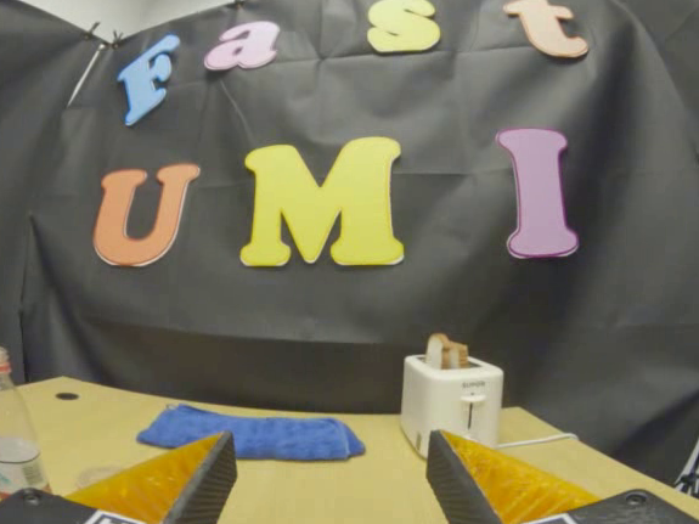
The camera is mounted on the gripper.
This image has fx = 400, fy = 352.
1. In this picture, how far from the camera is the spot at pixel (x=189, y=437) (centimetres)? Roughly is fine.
50 centimetres
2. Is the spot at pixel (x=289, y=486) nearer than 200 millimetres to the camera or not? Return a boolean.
false
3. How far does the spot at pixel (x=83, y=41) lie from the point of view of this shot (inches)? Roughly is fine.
39 inches
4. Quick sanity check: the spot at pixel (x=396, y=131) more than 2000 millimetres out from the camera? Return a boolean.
false
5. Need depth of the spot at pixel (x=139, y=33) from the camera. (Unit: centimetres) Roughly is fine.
106 centimetres
